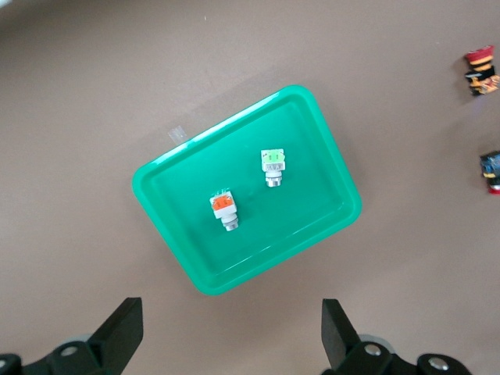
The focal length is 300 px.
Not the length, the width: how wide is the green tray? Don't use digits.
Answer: Thirty-four centimetres
